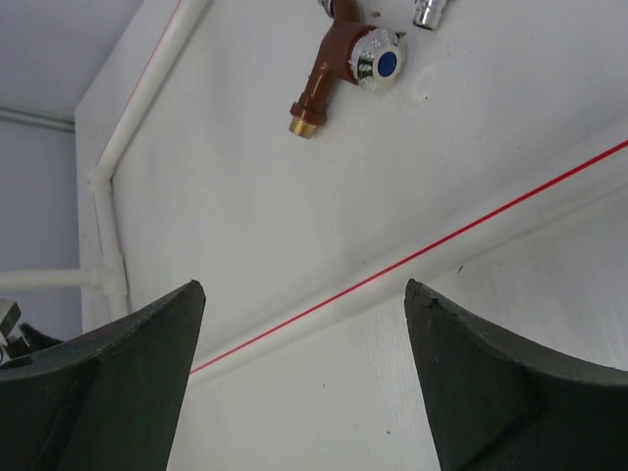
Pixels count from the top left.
Output the position of the reddish-brown faucet minus the position of the fingertips, along camera axes x right, y up, z backward, in millimeters.
=> (18, 142, -110)
Relative to the gripper's fingertips, what are the x, y and z of the chrome knob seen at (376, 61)? Camera axes x right, y up, z backward; units millimeters.
=> (42, 130, -87)
